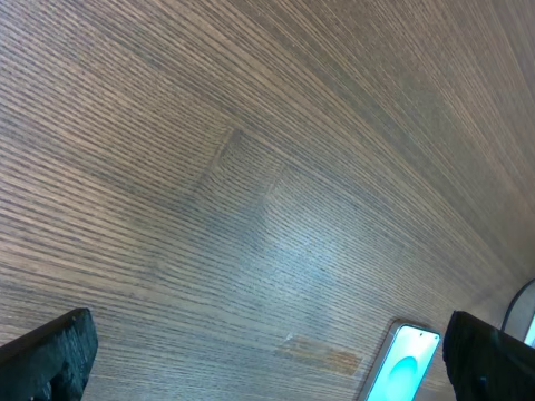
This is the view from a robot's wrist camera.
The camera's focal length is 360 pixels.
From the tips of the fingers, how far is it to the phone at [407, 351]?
From the fingertips, the distance to the phone at [407, 351] comes to 247 mm.
